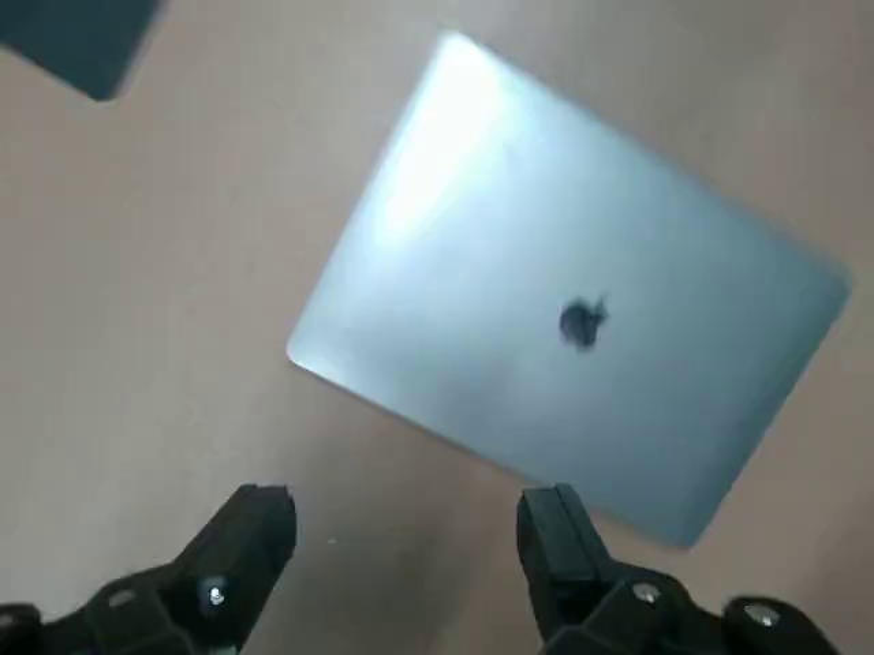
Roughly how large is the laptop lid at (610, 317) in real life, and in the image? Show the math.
Actual size ≈ 30.6 cm
Opposite edges: (365, 193), (780, 404)
Size in the image = sqrt((780 - 365)^2 + (404 - 193)^2) = 466 px
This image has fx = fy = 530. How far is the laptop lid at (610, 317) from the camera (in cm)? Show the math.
Distance from the camera = focal length * actual size / size in the image = 530 * 30.6 / 466 = 34.8 cm
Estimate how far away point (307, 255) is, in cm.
32.7
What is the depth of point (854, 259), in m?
0.352
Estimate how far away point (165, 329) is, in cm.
32.8
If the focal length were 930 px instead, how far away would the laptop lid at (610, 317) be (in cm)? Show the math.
Distance from the camera = focal length * actual size / size in the image = 930 * 30.6 / 466 = 61.1 cm
